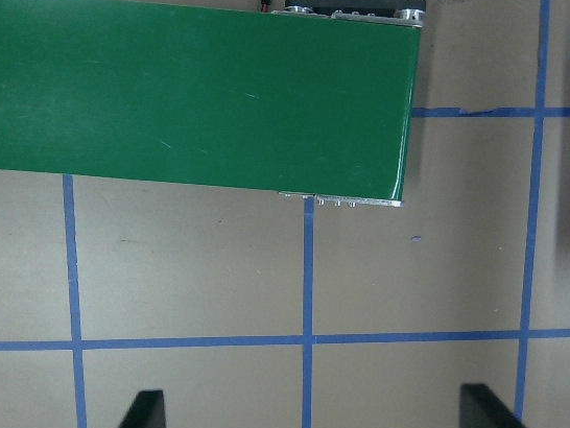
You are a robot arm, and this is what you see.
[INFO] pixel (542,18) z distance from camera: 491 mm
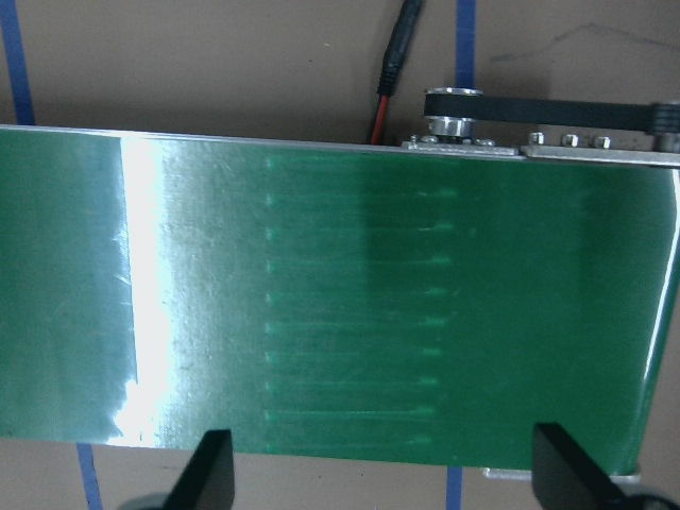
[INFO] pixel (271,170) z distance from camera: 210 mm
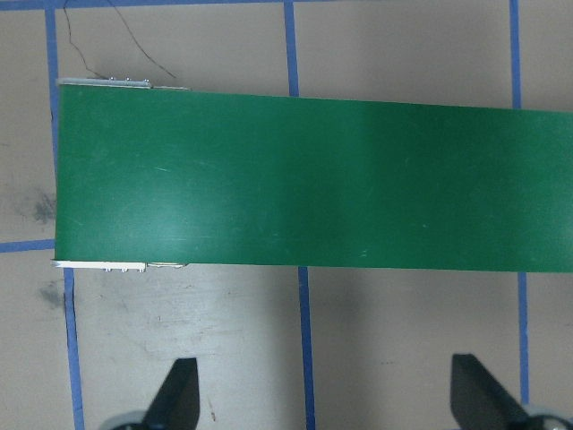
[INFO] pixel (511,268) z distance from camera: 386 mm
